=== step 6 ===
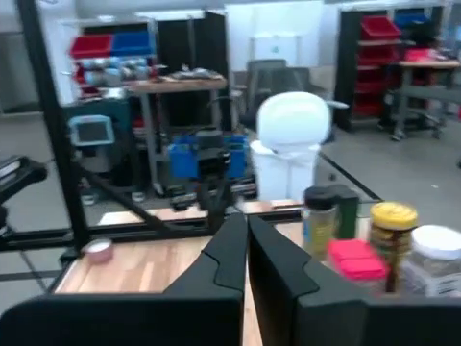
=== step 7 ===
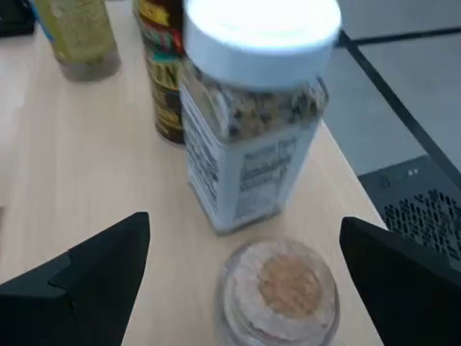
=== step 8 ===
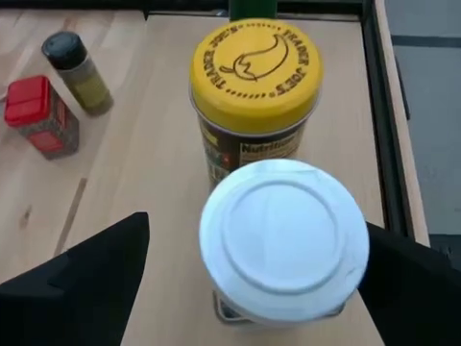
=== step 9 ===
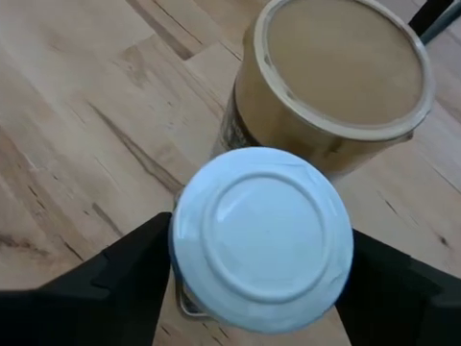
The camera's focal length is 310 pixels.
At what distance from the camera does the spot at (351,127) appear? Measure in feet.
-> 0.3 ft
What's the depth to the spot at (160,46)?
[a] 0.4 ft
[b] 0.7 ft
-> [b]
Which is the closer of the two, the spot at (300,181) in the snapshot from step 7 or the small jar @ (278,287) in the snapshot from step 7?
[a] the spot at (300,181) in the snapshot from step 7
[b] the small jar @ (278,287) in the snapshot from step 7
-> [b]
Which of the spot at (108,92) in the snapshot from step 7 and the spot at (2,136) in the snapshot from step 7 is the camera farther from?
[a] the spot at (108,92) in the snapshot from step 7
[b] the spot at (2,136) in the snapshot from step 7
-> [b]
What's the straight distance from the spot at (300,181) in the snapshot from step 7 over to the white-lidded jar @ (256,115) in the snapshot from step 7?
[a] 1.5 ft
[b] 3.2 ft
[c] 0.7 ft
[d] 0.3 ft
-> [d]
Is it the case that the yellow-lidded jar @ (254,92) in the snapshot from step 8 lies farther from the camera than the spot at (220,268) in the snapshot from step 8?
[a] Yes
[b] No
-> [a]
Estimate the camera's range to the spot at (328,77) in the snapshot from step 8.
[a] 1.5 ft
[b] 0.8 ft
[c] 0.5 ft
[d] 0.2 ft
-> [b]
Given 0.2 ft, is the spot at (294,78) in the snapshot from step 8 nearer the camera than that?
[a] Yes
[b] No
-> [b]
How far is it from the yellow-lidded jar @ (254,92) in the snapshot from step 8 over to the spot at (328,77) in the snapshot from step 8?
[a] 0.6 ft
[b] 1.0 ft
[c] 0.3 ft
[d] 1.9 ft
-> [a]
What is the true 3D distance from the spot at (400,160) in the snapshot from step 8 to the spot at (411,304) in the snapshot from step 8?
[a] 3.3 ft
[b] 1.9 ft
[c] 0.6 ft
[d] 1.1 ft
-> [d]
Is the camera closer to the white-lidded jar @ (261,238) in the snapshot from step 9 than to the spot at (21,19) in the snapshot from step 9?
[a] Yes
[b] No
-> [a]
